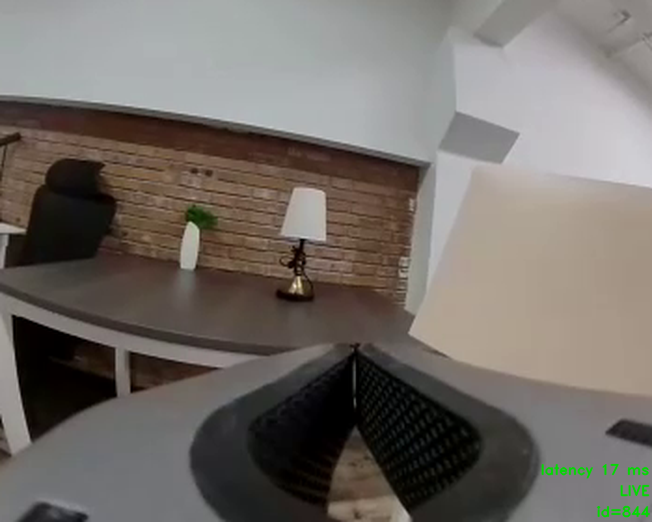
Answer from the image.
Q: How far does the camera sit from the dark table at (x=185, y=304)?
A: That's 0.74 m.
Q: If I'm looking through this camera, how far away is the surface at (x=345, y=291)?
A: Its depth is about 1.27 m.
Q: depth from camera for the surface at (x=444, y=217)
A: 1.28 m, roughly.
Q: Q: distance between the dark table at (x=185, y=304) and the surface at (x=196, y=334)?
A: Around 0.21 m.
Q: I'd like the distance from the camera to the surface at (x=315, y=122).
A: Approximately 1.22 m.
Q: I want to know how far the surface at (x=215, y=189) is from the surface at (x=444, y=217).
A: ~1.13 m
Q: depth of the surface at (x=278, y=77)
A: Depth: 1.17 m.
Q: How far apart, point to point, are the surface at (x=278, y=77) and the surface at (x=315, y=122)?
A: Roughly 0.30 m.
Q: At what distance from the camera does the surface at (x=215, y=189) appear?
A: 1.31 m from the camera.
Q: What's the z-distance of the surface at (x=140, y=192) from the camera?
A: Maybe 1.26 m.
